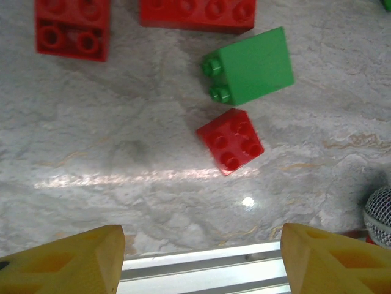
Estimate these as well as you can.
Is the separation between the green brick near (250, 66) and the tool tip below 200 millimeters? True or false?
True
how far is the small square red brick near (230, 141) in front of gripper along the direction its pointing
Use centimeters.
~6.6 centimeters
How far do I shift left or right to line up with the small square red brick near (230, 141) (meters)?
Right by 0.018 meters
